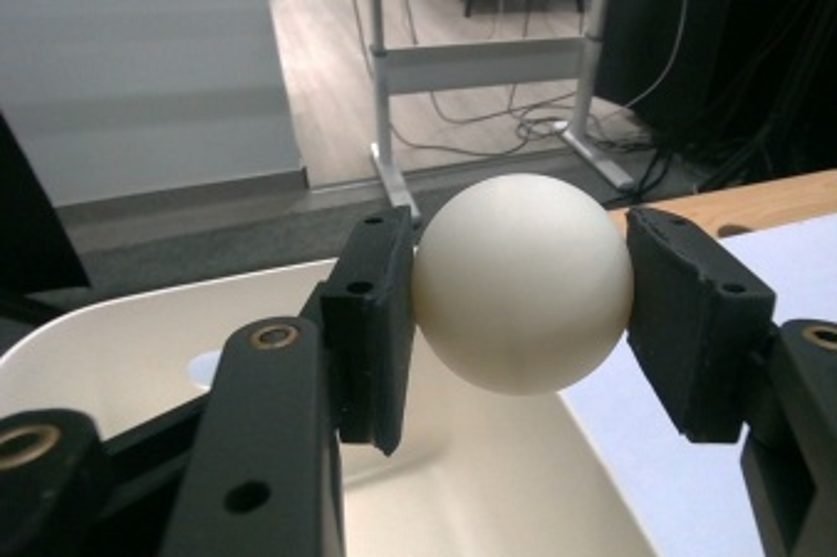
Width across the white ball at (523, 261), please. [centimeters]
4.3 centimeters
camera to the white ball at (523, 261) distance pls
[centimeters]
10.1 centimeters
